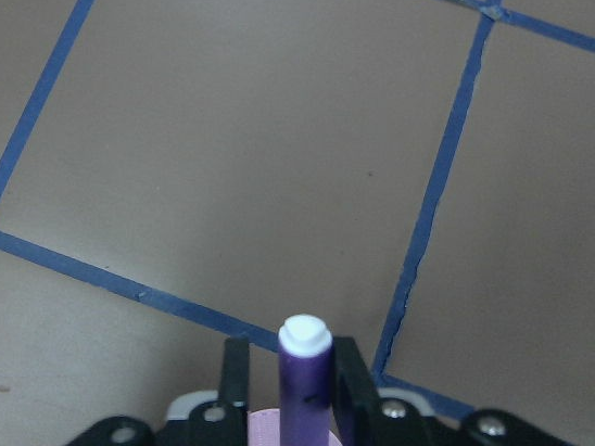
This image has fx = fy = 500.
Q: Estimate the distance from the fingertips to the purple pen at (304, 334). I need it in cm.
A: 1.6 cm
